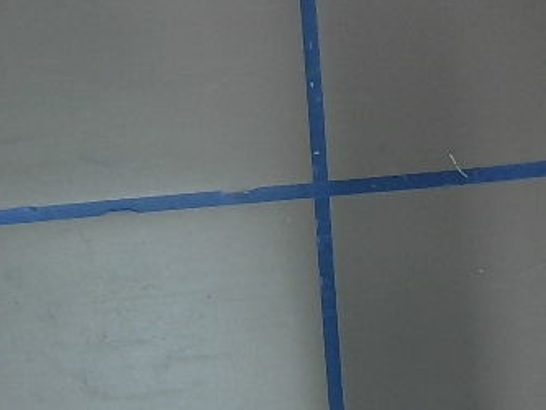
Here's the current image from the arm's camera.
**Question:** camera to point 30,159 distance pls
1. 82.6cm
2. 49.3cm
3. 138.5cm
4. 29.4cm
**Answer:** 2

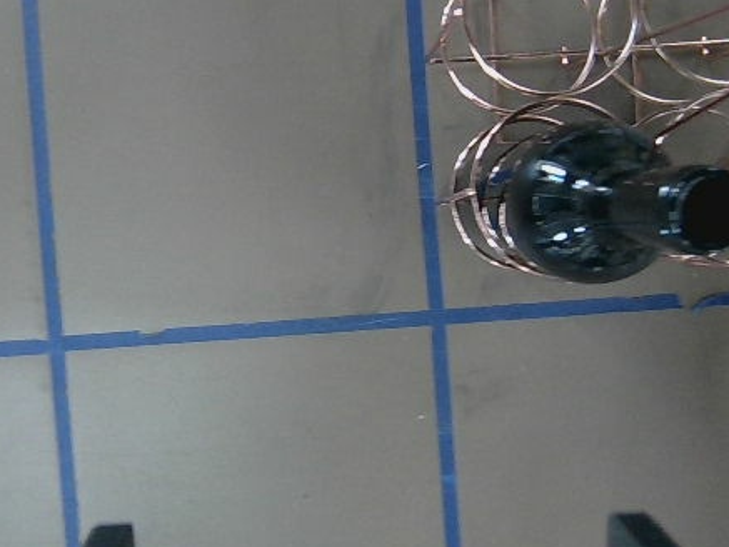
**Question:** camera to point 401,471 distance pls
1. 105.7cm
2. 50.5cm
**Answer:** 2

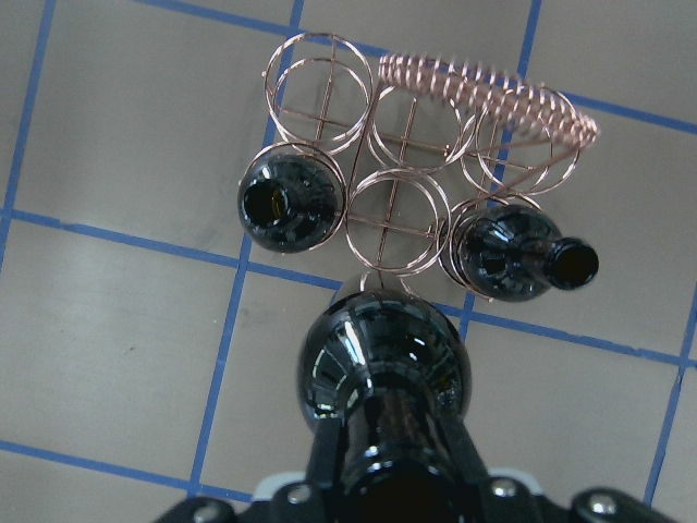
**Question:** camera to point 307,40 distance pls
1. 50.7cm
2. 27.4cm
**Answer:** 1

